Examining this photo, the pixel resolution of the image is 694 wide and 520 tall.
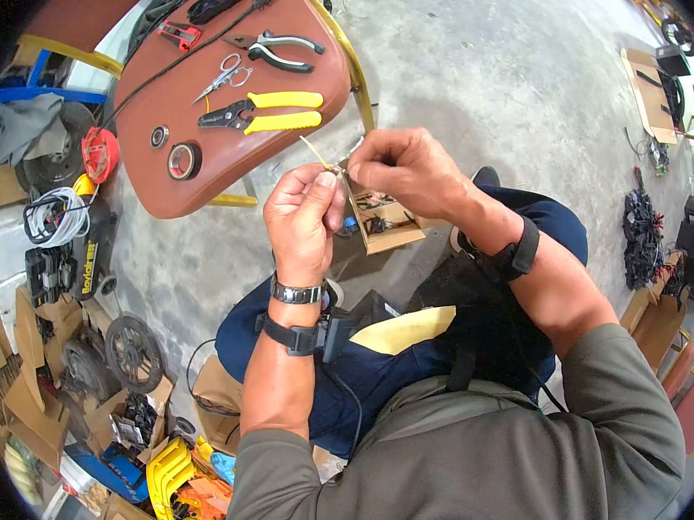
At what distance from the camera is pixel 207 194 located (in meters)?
0.341

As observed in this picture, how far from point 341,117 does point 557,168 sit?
71.3 centimetres

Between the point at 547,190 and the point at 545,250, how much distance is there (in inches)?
25.89

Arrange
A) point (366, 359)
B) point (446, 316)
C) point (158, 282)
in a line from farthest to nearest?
point (158, 282) > point (446, 316) > point (366, 359)

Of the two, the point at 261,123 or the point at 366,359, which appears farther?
the point at 366,359

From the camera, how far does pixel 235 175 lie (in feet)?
1.101

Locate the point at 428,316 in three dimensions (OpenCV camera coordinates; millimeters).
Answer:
(171, 119, 535)

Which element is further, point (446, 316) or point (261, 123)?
point (446, 316)

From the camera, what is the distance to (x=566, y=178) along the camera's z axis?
63.4 centimetres

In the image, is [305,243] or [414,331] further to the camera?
[414,331]

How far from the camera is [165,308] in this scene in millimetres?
931

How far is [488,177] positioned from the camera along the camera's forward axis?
2.093ft

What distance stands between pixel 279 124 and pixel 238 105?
0.067 metres

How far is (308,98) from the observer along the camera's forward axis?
0.258 metres

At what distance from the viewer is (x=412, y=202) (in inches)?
9.06

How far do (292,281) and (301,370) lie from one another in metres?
0.112

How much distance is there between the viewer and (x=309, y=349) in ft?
0.947

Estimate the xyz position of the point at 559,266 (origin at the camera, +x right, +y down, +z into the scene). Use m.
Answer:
(0.221, 0.006, 0.213)

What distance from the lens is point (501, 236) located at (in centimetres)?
22.6

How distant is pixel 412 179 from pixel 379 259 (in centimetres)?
56.5

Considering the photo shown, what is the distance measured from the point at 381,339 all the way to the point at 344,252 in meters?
0.316

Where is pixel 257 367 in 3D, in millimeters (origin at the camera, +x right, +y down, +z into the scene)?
(-108, 127, 286)

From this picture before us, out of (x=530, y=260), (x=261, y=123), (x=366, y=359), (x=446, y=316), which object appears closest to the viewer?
(x=530, y=260)
